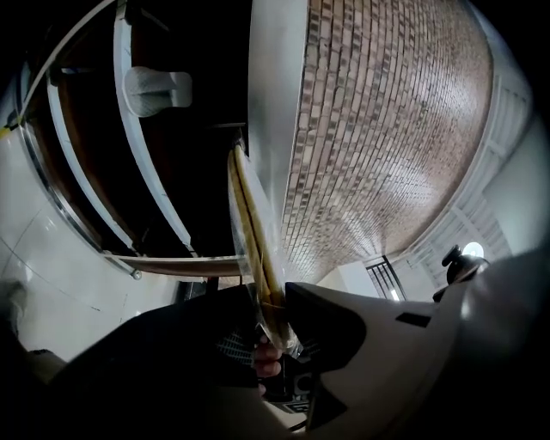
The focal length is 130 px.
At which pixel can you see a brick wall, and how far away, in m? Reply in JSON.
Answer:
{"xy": [378, 129], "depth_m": 0.617}

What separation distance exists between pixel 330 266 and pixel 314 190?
6.036 feet

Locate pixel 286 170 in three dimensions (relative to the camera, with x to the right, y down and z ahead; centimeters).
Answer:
(2.8, -8.6, 23.9)

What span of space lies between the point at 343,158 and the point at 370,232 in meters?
1.320

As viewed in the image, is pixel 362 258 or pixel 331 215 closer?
pixel 331 215

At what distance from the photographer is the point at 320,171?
81.2 centimetres

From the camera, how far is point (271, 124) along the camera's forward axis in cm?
17.8

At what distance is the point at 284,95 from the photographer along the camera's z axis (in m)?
0.149

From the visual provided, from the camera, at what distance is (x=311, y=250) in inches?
61.59

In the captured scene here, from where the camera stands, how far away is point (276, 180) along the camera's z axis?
0.250m

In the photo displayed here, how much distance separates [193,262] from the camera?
1.462 ft

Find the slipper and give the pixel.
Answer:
(253, 231)

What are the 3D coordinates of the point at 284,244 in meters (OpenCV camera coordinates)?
(0.139, 0.311, 1.365)

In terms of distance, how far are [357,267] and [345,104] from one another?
2.670m

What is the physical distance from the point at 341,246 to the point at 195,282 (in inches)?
75.76

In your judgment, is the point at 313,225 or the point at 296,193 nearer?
the point at 296,193

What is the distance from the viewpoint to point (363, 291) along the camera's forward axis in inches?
72.35

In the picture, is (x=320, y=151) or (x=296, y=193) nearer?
(x=320, y=151)

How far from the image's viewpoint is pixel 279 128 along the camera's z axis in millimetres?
184
